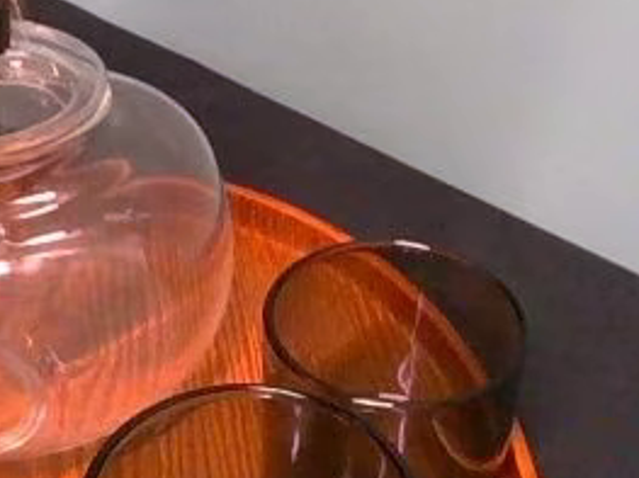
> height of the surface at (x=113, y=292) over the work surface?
5.6 cm
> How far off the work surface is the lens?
21.3 cm
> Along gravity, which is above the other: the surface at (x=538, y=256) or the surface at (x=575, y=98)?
The surface at (x=575, y=98)
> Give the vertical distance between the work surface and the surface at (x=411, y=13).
6.3 cm
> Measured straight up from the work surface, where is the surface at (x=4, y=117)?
9.7 cm
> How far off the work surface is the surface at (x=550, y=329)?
0.0 cm
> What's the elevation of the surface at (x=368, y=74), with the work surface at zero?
2.9 cm
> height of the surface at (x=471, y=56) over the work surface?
5.5 cm
